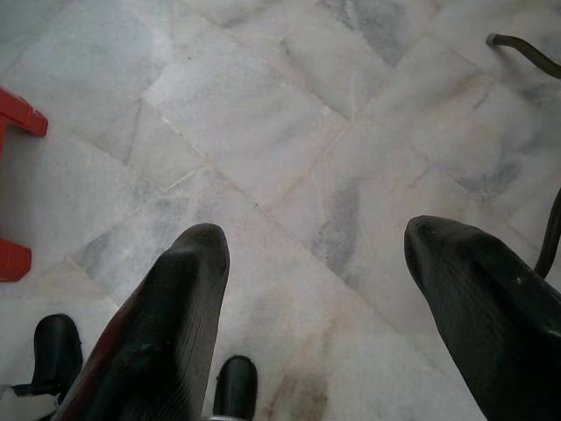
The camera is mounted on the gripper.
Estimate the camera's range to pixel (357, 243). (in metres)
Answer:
Estimated at 0.71 metres.
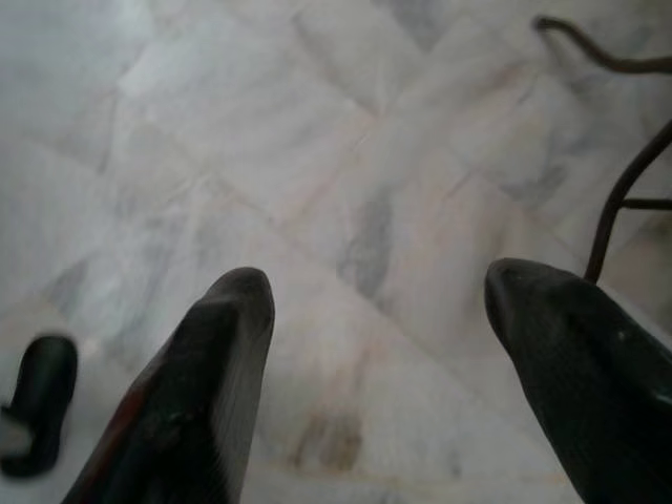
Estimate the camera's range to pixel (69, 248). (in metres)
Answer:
Estimated at 0.65 metres.
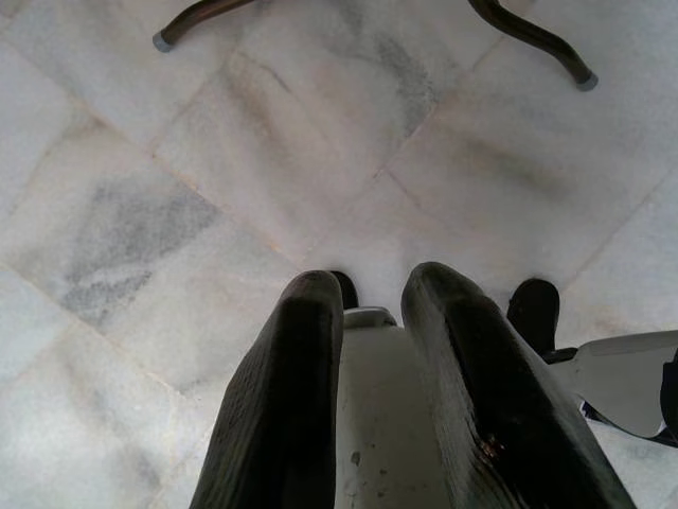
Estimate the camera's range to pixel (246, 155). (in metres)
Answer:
Estimated at 0.64 metres.
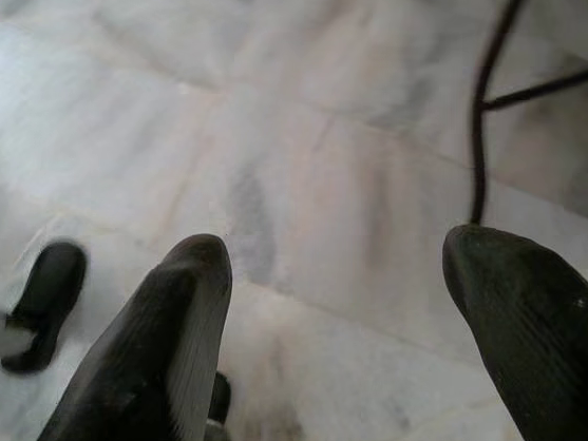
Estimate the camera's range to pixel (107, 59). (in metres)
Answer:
Estimated at 0.71 metres.
